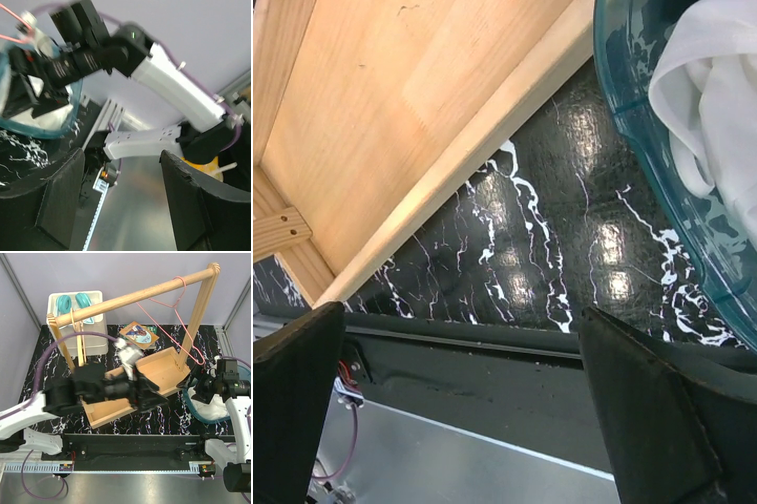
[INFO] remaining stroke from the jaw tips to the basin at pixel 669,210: 5.9 centimeters
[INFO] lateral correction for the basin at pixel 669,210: right
